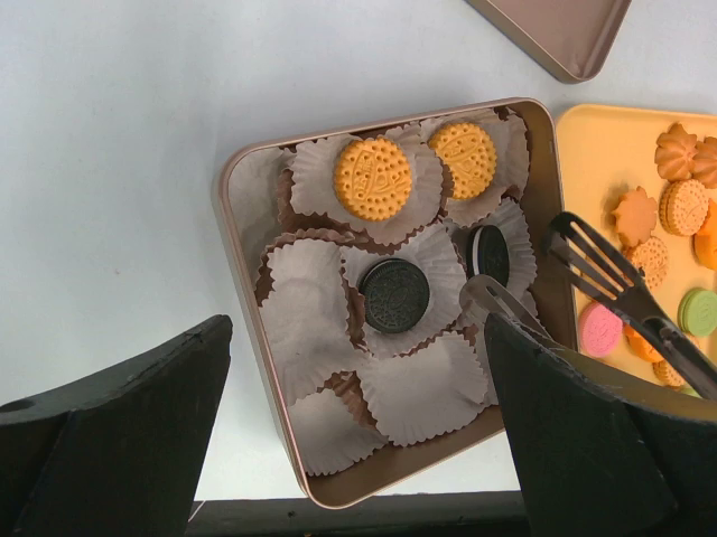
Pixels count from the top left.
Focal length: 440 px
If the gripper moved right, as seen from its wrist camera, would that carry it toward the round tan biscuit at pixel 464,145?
yes
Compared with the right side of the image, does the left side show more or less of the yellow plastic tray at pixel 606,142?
less
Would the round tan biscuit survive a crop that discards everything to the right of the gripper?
no
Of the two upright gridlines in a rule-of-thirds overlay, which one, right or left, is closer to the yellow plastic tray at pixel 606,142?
right
